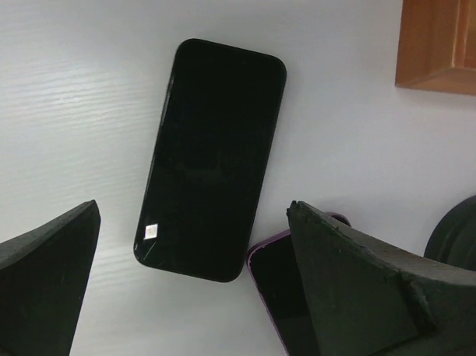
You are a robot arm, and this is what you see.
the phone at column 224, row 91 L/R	right
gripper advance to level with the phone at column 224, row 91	0.09 m
